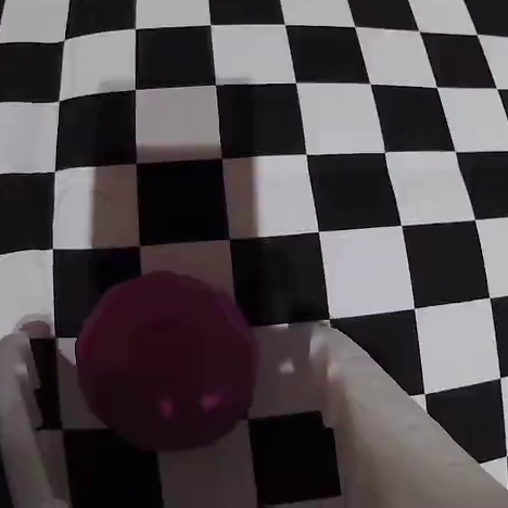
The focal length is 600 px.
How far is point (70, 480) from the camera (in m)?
0.12
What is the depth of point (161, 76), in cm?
14.6
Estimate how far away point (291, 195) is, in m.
0.14
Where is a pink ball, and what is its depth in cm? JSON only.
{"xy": [166, 345], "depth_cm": 9.9}
